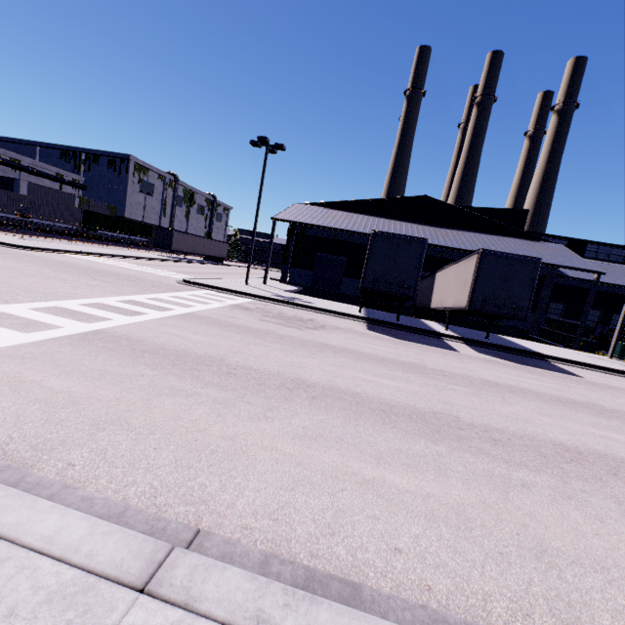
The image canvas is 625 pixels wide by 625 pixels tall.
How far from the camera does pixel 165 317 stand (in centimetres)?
974

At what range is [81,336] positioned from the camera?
6750 mm

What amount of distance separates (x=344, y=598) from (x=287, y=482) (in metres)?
1.30

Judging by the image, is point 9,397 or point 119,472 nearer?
point 119,472

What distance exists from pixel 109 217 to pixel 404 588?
54400 mm

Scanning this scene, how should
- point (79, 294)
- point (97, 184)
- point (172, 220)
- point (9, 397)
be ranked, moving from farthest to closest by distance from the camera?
1. point (172, 220)
2. point (97, 184)
3. point (79, 294)
4. point (9, 397)

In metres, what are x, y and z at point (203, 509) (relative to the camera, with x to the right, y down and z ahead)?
(-1.00, 1.82, 2.88)

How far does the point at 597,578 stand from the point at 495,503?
97 cm

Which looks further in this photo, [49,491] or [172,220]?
[172,220]

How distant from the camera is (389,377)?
26.0ft

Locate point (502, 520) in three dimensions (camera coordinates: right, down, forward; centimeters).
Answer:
(211, 232, 347)

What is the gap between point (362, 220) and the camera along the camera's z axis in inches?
1084

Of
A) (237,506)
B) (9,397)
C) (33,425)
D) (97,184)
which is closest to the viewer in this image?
(237,506)

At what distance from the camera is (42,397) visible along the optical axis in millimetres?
4176

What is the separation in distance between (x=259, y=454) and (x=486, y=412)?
5.30 m

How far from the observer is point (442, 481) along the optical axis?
398 cm

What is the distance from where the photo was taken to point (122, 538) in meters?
2.16

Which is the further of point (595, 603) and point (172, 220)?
point (172, 220)

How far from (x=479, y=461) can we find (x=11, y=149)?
89.0 m

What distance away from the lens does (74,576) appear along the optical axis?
74.5 inches

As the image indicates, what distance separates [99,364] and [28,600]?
442cm

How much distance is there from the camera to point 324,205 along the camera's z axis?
30344 mm

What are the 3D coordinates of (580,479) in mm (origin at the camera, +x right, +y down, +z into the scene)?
(4024, 2500, 4691)
